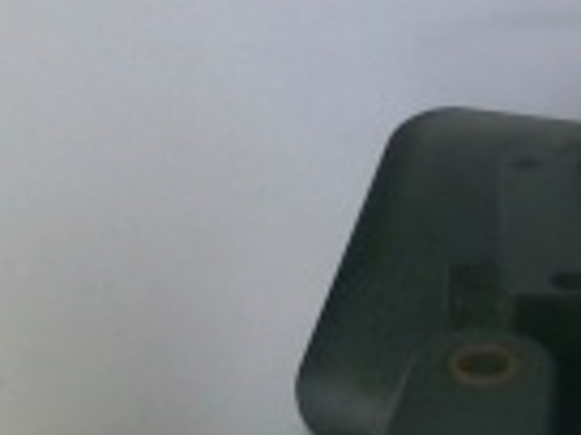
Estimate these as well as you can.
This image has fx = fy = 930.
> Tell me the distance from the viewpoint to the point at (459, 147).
Roughly 0.130 m from the viewpoint.
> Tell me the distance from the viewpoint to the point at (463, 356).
Roughly 0.075 m from the viewpoint.
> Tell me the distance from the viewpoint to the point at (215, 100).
Roughly 0.241 m from the viewpoint.
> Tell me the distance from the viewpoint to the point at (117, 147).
Roughly 0.235 m from the viewpoint.
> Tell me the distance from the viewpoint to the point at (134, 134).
Roughly 0.237 m from the viewpoint.
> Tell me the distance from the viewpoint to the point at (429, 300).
Roughly 0.098 m from the viewpoint.
